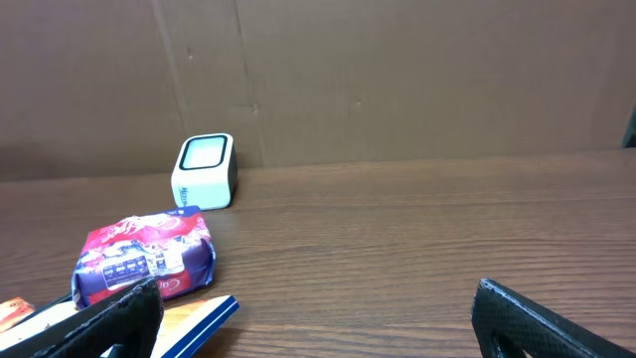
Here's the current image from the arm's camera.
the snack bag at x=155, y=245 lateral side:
Left.
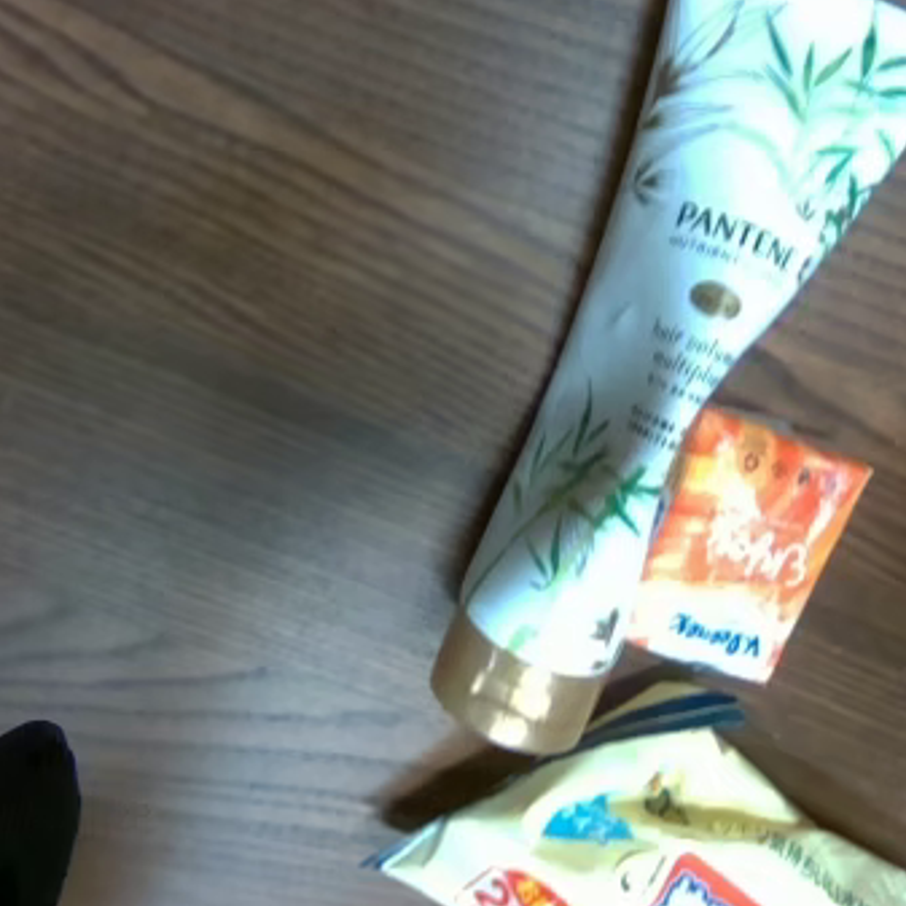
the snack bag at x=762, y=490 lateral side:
Right.
